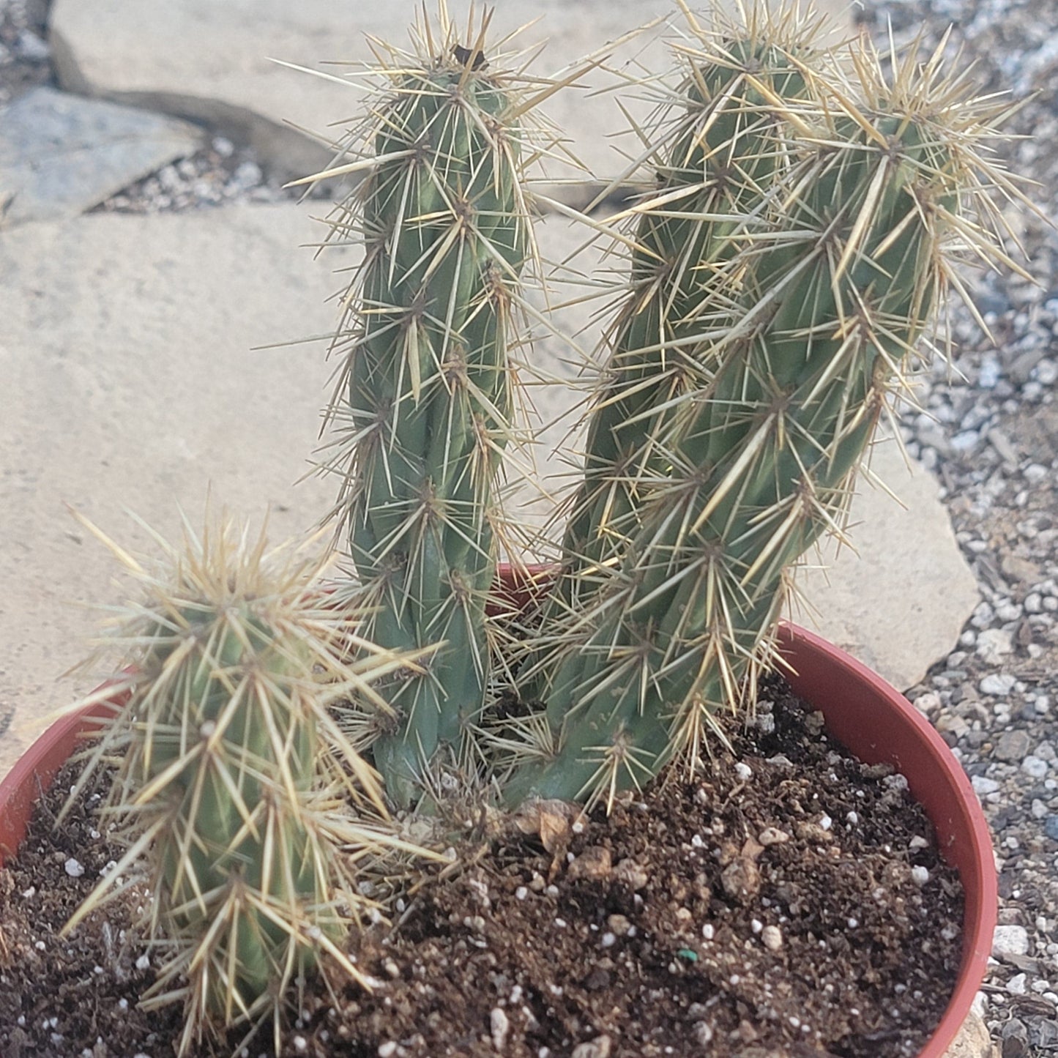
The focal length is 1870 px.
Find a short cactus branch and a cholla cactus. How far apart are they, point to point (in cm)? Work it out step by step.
Short cactus branch: pixel (240, 775), depth ≈ 24.5 cm
Cholla cactus: pixel (766, 419), depth ≈ 26.6 cm
Difference in the image plane ≈ 8.6 cm
Depth difference = 26.6 - 24.5 = 2.1 cm
Straight-line distance = √(difference in the image plane² + depth difference²) = √(8.6² + 2.1²) = 8.9 cm
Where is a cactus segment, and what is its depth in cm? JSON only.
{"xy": [433, 392], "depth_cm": 29.0}
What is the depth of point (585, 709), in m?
0.309
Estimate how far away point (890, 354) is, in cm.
26.3
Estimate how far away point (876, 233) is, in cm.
25.4
